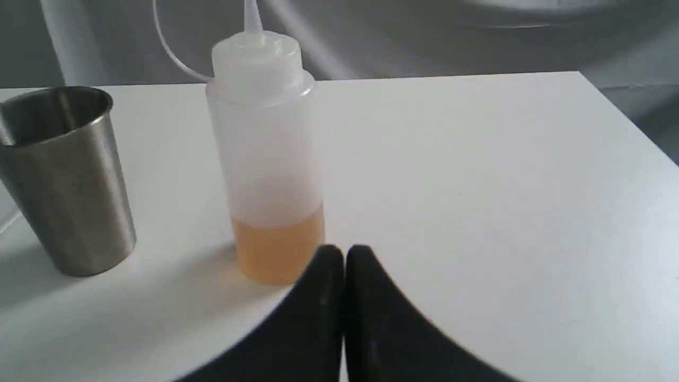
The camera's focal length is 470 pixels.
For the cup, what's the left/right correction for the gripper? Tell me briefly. 7.2 inches left, approximately.
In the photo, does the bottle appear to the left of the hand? Yes
